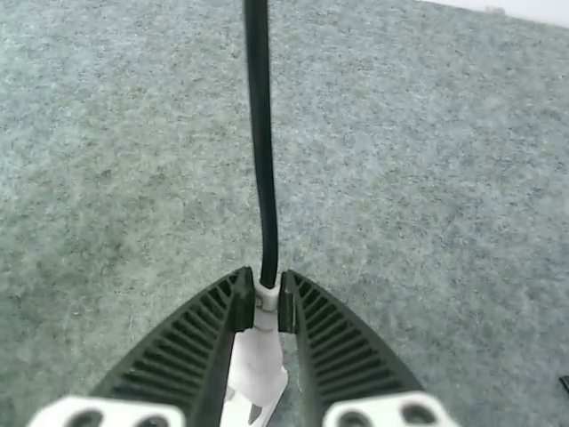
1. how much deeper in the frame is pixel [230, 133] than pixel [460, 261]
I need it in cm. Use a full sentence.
Subtracting the depth of pixel [460, 261] from that of pixel [230, 133] gives 4.6 cm.
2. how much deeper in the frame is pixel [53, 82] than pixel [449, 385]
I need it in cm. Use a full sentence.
Subtracting the depth of pixel [449, 385] from that of pixel [53, 82] gives 10.1 cm.
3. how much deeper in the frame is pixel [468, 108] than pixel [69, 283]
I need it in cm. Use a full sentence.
Subtracting the depth of pixel [69, 283] from that of pixel [468, 108] gives 5.7 cm.
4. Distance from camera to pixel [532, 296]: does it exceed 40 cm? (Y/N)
N
